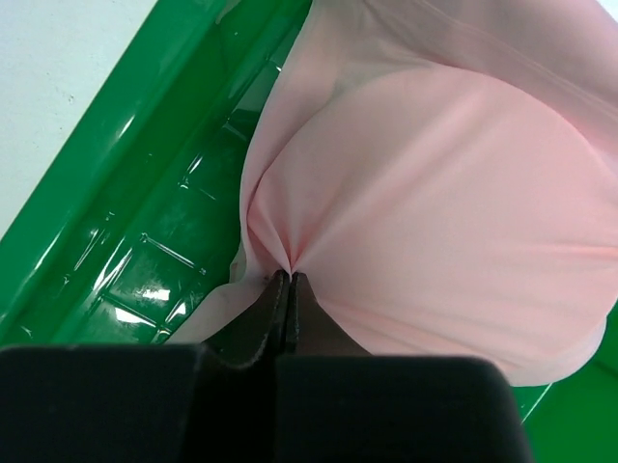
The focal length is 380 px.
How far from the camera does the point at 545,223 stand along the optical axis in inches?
5.92

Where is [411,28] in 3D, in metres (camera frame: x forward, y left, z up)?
(0.133, -0.037, 0.073)

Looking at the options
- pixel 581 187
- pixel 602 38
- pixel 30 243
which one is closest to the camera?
pixel 30 243

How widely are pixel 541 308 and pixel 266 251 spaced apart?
0.382 feet

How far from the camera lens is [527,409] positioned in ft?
0.663

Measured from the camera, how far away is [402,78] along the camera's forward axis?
0.443 ft

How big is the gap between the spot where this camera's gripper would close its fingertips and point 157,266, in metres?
0.054

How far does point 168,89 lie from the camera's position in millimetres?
90

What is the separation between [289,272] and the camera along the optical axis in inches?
5.54

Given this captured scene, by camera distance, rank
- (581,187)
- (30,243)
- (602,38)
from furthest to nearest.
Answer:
1. (581,187)
2. (602,38)
3. (30,243)

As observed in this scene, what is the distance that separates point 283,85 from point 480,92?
7.2cm

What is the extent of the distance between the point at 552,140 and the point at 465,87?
0.139 feet

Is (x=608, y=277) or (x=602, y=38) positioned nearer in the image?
(x=602, y=38)

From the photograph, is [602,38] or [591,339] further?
[591,339]

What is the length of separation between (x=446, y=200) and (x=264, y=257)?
73 millimetres

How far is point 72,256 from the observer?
111mm

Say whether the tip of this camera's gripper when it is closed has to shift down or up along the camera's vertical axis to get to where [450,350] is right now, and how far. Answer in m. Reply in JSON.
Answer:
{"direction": "down", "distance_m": 0.031}

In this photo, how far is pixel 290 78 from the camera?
0.140m

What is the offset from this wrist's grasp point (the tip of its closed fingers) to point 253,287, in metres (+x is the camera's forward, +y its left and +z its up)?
(0.001, 0.016, -0.004)

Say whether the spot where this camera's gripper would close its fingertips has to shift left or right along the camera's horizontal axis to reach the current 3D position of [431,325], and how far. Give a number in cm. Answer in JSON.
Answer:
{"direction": "right", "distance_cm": 5.6}

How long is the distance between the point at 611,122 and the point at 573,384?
13.5 centimetres

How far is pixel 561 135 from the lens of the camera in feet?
0.476

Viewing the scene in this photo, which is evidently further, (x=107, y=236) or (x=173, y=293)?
(x=173, y=293)

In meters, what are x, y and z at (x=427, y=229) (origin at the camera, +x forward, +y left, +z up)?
(0.144, -0.046, 0.002)

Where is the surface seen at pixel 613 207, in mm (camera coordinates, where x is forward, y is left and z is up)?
(152, -124, 11)

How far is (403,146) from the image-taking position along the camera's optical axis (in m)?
0.136

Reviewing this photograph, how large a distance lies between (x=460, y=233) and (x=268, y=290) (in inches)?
3.08
